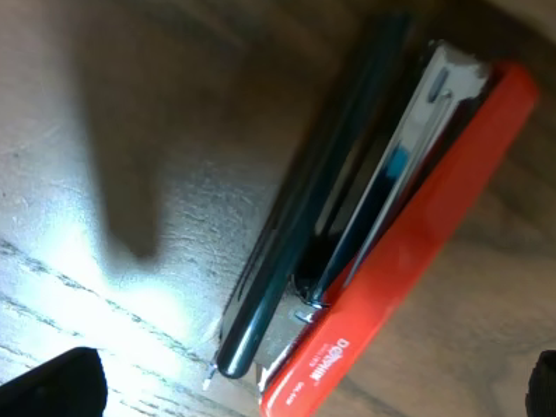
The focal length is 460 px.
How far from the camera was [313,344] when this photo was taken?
10.5cm

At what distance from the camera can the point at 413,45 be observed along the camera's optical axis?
105mm

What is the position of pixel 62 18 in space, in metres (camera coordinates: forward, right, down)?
(0.099, -0.045, -0.040)

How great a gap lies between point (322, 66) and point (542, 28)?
0.06 m

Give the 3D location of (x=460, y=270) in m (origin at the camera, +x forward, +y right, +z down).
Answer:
(0.128, 0.053, 0.018)

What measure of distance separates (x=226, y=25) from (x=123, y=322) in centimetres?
8.0

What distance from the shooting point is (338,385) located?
0.14 m

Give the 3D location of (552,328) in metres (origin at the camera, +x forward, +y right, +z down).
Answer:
(0.138, 0.088, 0.038)

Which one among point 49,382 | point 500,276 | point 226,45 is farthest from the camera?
point 500,276

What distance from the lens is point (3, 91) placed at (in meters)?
0.10

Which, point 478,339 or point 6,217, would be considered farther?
point 478,339

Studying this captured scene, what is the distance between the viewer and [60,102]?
105 millimetres

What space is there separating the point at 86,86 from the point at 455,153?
0.08 metres

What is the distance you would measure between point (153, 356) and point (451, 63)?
0.352 feet

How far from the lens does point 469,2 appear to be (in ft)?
0.34

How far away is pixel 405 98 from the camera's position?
0.10m

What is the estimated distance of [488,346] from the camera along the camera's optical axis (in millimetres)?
138

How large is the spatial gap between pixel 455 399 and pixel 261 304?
0.281 ft

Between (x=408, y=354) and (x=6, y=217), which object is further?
(x=408, y=354)

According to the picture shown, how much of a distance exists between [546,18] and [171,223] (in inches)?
4.13

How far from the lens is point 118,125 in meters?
0.11

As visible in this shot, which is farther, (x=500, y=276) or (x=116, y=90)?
(x=500, y=276)

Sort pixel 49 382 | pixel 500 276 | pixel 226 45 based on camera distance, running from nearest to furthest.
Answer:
pixel 49 382 → pixel 226 45 → pixel 500 276
